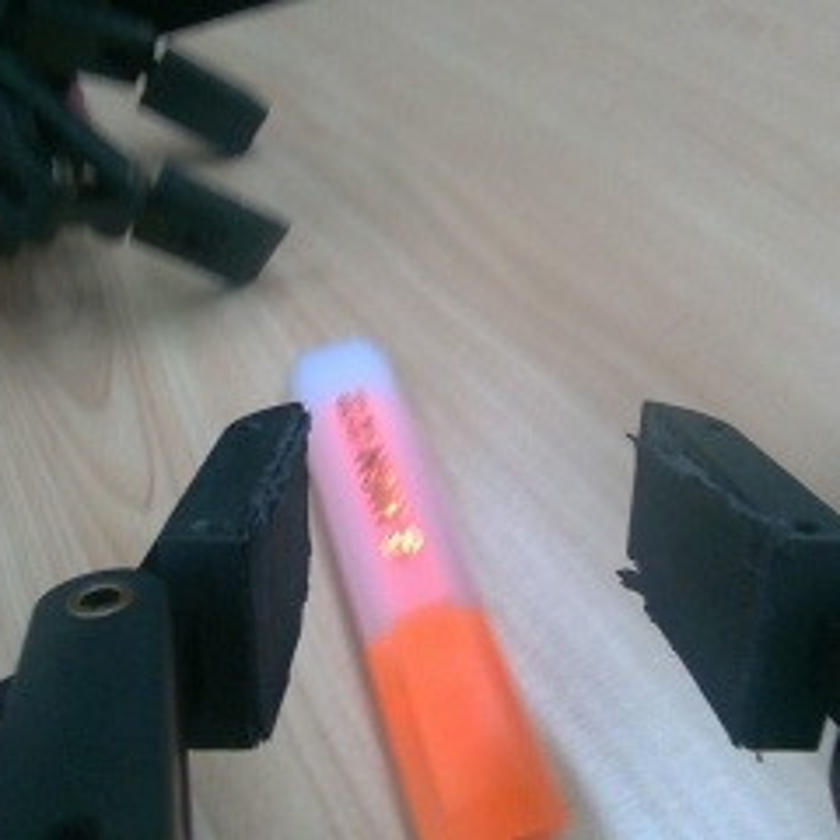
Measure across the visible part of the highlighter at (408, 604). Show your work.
Real span ≈ 2.4 cm
Endpoints: (358, 625), (468, 581)
Span in the image = √((468 − 358)² + (625 − 581)²) = 118 px
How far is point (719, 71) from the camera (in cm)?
30.0
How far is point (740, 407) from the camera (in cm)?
18.8
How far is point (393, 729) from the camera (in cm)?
14.1
